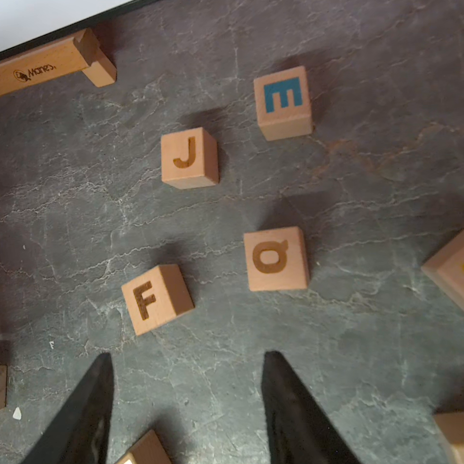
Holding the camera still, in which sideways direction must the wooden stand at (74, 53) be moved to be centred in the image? Right
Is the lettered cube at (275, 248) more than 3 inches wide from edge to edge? No
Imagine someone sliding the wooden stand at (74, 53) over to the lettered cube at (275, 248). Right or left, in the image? Right
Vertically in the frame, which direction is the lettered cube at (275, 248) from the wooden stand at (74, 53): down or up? Down
